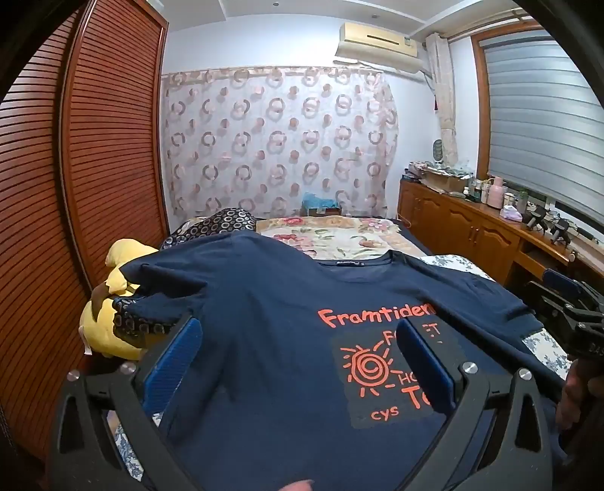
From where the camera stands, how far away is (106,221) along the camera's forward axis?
0.658 metres

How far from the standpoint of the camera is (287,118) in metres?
1.864

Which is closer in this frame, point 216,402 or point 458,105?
point 216,402

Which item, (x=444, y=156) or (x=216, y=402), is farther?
(x=444, y=156)

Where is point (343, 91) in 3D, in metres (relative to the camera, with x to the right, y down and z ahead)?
(0.415, -1.495, 1.780)

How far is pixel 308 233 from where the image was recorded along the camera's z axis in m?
1.389

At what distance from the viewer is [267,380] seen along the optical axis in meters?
0.225

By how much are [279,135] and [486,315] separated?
206.4 centimetres

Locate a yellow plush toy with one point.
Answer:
[109, 301]

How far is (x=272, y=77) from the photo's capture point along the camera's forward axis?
1.671m

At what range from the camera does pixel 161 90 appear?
1529 millimetres

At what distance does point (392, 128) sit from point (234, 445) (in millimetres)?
2490

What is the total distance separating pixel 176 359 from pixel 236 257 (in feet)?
0.801

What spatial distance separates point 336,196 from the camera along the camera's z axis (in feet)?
7.224

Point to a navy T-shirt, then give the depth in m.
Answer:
(264,301), 0.294 m

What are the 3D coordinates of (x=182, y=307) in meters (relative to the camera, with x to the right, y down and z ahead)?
(-0.127, 0.061, 0.226)

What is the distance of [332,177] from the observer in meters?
2.137

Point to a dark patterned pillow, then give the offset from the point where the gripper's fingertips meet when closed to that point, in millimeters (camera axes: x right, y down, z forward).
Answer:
[222, 223], offset (-147, -89, 299)

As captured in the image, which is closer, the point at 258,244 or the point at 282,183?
the point at 258,244

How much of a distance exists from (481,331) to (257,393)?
31.5 centimetres

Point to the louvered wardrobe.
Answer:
[94, 151]
